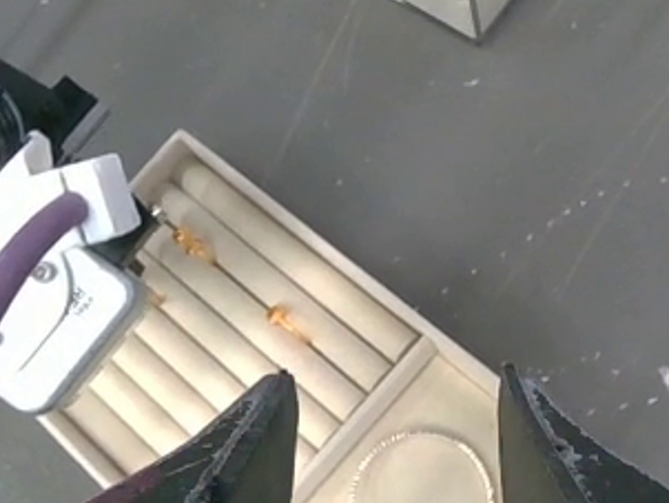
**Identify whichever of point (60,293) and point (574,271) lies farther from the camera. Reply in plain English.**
My answer is point (574,271).

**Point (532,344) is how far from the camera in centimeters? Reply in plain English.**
Depth: 35.7 cm.

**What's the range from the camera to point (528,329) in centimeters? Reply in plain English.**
Maybe 36.0 cm.

